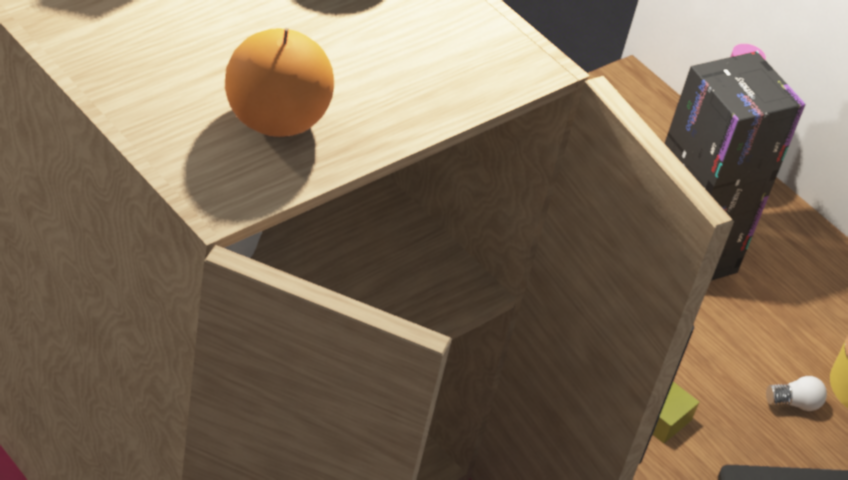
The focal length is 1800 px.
So how far away from us is pixel [430, 444] in this picture?

Around 141 cm.

Give an estimate of the distance between the box at [735, 140] and pixel [267, 233].

Close to 42 cm.

How far is the bulb at [798, 393] from me, looking through this camera?

Roughly 149 cm.

Give me the difference in range between the box at [735, 140] and pixel [267, 233], the first being farther.

Approximately 20 cm.

Distance of the bulb at [798, 393] relative to pixel [430, 444]?

I'd say 32 cm.

closer one? pixel [787, 258] / pixel [593, 249]

Pixel [593, 249] is nearer.

From the camera's point of view, how much farther is pixel [827, 244] than pixel [587, 341]?

Pixel [827, 244] is 47 cm farther back.

How far does pixel [593, 249] sit from pixel [787, 258]?

53 cm or so.

